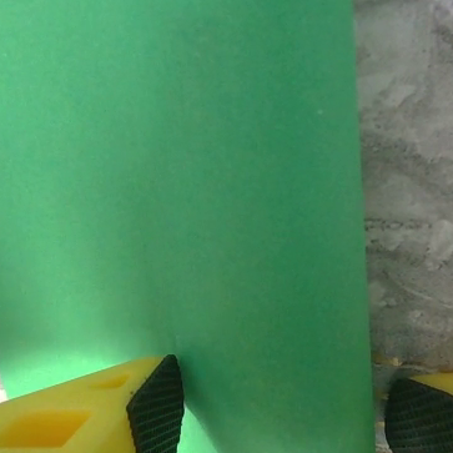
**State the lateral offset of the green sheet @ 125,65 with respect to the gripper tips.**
left: 2.4 cm

